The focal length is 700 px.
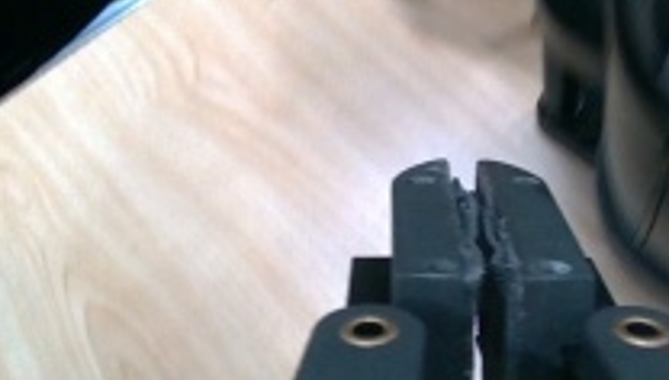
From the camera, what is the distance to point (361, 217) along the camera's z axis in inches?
13.34

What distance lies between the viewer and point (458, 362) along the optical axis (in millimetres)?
80

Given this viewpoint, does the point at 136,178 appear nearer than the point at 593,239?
No

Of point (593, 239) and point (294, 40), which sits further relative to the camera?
point (294, 40)

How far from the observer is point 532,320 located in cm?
7.7

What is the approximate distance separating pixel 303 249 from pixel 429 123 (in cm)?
9.0

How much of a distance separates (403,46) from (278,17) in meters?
0.086

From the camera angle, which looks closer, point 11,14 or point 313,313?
point 313,313

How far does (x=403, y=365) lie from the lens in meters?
0.066

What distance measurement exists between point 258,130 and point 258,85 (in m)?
0.032

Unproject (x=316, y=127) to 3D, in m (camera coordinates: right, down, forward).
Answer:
(-0.008, -0.034, 0.376)

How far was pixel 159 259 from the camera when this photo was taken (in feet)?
1.183

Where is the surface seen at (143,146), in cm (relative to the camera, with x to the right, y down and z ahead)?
(-10.6, -2.4, 40.4)

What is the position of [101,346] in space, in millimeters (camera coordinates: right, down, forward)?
(-109, 74, 344)

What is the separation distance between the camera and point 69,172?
0.410 metres

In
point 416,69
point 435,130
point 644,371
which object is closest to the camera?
point 644,371

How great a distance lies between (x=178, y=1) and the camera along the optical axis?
0.464 m

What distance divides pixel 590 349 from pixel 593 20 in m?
0.186

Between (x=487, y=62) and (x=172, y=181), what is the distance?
180 millimetres

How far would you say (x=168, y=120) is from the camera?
0.410 meters

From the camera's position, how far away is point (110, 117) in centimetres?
42.4

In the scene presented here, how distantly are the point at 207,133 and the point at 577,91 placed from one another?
20.0cm

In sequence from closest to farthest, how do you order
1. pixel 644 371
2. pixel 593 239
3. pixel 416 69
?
pixel 644 371 → pixel 593 239 → pixel 416 69
